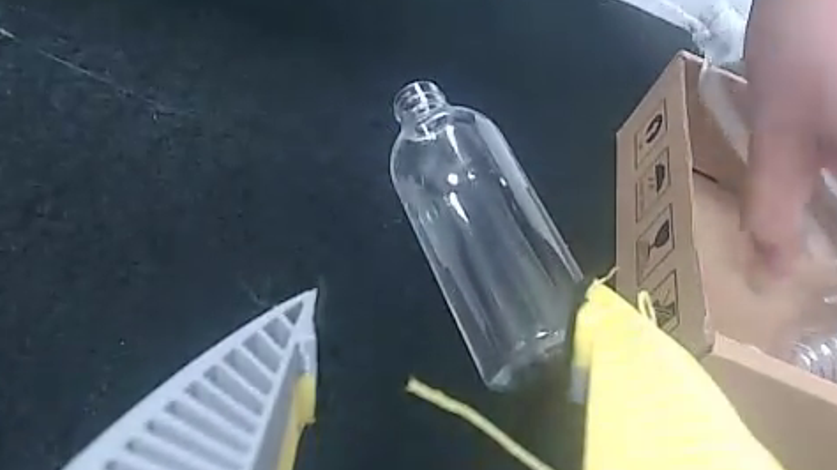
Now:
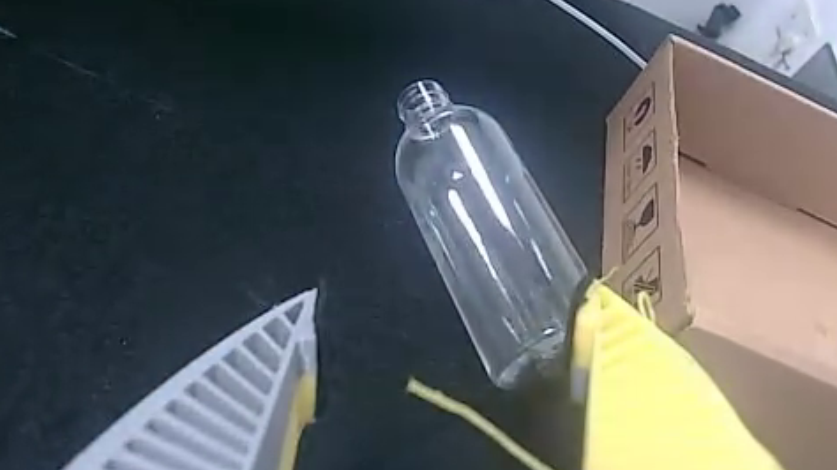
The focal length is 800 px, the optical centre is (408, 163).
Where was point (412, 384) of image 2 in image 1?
[412, 383]
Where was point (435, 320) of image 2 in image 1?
[434, 319]
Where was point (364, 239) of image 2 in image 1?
[363, 238]
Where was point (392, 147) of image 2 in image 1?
[389, 148]
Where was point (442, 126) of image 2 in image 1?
[438, 127]
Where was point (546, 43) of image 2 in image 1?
[546, 41]
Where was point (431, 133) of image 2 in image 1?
[428, 134]
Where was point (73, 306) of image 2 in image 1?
[70, 306]
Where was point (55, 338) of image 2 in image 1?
[53, 338]
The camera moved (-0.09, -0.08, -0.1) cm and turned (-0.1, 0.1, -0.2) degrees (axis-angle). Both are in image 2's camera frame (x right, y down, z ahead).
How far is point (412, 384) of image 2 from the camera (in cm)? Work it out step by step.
Match in image 1: (412, 383)
Lens distortion: small
With the camera's turn undone = (412, 383) rotated by (0.1, -0.1, 0.2) degrees = (410, 382)
Shift in x = 410 - 412 = -2 px, too small to triangulate
Depth by eye ≈ 24.4 cm
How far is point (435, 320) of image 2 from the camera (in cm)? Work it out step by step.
Match in image 1: (434, 319)
Lens distortion: small
With the camera's turn undone = (434, 319) rotated by (0.1, -0.1, 0.2) degrees = (432, 318)
Shift in x = 432 - 435 = -3 px, too small to triangulate
Depth by eye ≈ 26.2 cm
